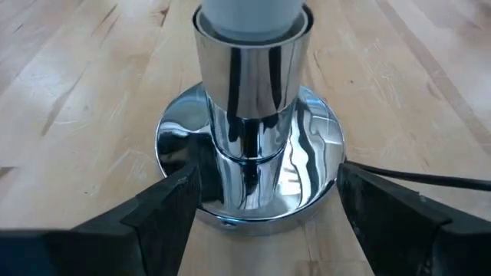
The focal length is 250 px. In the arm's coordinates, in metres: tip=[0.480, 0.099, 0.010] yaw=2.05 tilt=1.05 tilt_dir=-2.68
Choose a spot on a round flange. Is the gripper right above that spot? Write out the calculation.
Round flange: pixel (299, 172)
Spot straight below the gripper: (266, 186)
Offset right in the picture ≈ 0.017 m
Offset up in the picture ≈ 0.009 m
Picture right, in the arm's axes = (cos(yaw), sin(yaw)) = (cos(2.05), sin(2.05)) = (-0.461, 0.887)
Picture up, in the arm's axes = (-sin(yaw), cos(yaw)) = (-0.887, -0.461)
Move = offset right × picture right + offset up × picture up = 0.017 × (-0.461, 0.887) + 0.009 × (-0.887, -0.461) = (-0.016, 0.011) m
New position = tip + move = (0.480, 0.099) + (-0.016, 0.011) = (0.464, 0.110) m
Distance to move = √((-0.016)² + 0.011²) = 0.019 m
Lined up (within 0.02 m)? 0.019 < 0.02, so yes
